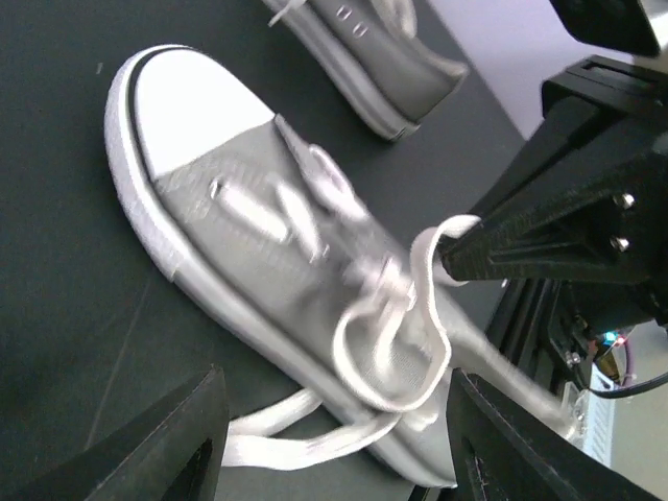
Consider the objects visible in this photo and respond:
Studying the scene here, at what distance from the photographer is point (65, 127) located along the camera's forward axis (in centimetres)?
17.5

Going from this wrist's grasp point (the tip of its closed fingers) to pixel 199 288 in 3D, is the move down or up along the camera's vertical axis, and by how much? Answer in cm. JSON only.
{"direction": "up", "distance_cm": 1.9}

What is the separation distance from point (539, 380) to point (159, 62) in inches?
13.76

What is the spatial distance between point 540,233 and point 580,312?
0.987 ft

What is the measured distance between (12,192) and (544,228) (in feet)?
0.680

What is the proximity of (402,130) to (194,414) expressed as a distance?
0.986 ft

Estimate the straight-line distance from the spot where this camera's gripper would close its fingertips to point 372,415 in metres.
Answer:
0.089

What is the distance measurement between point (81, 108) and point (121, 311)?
97 millimetres

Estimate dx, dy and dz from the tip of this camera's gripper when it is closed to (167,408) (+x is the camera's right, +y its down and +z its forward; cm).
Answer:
(-3.0, -0.6, -2.4)

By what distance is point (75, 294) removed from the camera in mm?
150

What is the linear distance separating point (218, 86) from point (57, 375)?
0.436 feet

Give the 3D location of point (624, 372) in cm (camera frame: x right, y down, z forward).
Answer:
(32.5, 13.3, 45.5)

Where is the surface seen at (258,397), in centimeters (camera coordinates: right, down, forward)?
(-3.4, 6.3, 17.9)

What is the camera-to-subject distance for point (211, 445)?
8.5 centimetres

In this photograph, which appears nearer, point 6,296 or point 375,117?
point 6,296

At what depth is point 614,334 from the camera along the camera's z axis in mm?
464

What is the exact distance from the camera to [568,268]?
16.0cm

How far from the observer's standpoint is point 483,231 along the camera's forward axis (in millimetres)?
154

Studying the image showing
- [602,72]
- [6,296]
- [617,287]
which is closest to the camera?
[6,296]

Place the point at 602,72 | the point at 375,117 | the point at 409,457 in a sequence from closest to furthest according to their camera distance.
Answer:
the point at 602,72, the point at 409,457, the point at 375,117

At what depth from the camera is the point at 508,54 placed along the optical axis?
0.599m

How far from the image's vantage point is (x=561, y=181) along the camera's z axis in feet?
0.467

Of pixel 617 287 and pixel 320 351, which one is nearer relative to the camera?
pixel 320 351

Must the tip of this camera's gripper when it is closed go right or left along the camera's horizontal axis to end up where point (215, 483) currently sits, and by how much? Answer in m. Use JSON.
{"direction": "left", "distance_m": 0.027}

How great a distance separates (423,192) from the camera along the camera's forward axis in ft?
1.147

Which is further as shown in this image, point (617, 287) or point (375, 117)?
point (617, 287)

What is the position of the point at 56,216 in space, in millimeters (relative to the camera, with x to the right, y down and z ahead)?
(-108, -14, 158)
